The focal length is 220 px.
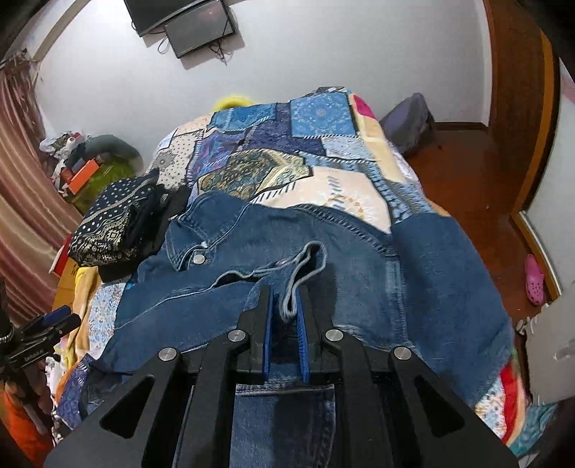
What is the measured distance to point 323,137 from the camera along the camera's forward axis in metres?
0.581

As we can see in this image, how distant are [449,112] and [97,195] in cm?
278.0

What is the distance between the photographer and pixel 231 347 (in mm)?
70

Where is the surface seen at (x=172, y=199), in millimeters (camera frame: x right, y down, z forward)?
(-266, -94, 494)

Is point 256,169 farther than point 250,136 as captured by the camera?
No

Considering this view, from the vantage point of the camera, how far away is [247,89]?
1.176 m

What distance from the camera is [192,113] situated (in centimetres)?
126.6

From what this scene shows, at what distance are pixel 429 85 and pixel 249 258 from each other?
5.806ft

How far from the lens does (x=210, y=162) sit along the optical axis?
470 millimetres

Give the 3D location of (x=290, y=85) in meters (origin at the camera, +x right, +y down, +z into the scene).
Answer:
(0.062, -0.969, 1.164)

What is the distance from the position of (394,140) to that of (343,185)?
3.769 ft

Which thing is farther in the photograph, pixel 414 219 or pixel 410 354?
pixel 414 219

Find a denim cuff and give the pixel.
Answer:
[306,266]

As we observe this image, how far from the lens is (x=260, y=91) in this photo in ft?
3.914

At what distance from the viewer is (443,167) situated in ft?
3.451

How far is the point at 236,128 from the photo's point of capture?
657mm

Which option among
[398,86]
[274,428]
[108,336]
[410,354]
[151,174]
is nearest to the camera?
[410,354]

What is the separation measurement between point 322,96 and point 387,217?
22.59 inches
